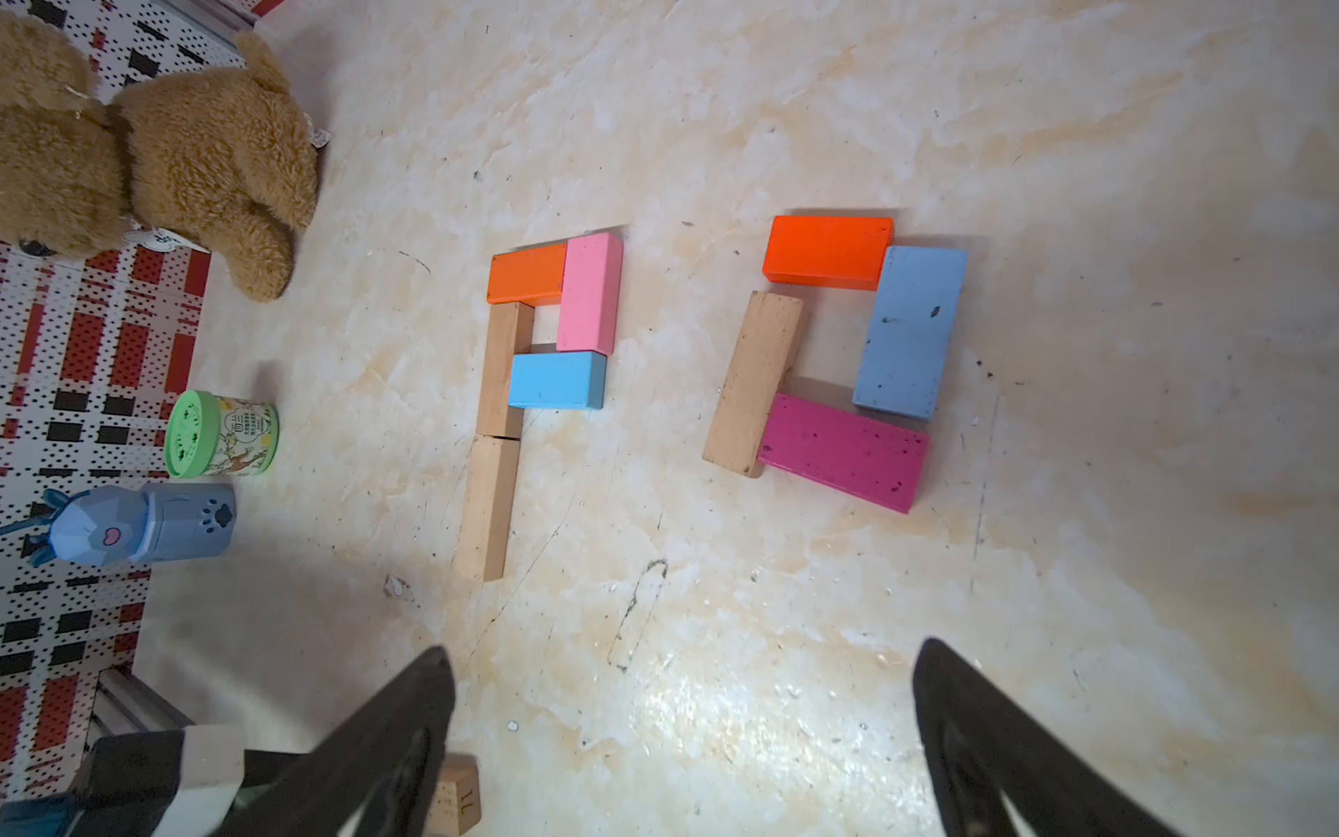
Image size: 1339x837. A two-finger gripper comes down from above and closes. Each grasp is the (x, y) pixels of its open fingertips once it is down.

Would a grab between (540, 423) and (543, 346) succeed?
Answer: Yes

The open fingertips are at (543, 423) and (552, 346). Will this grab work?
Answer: Yes

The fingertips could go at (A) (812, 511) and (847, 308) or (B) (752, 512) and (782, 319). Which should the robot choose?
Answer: A

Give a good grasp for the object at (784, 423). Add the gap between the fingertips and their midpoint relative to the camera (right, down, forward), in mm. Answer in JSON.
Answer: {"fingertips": [[837, 359], [976, 383]], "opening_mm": 51, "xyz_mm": [91, -15, 188]}

